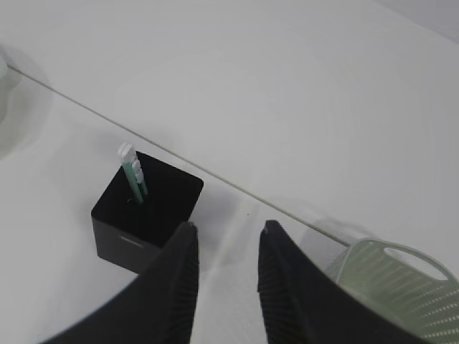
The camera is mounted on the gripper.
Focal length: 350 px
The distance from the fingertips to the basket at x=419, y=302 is 14.1 in.
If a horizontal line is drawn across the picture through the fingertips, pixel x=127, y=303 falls below it.
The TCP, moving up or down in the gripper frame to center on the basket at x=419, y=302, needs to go 9.0 in down.
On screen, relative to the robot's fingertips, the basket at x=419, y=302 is lower.
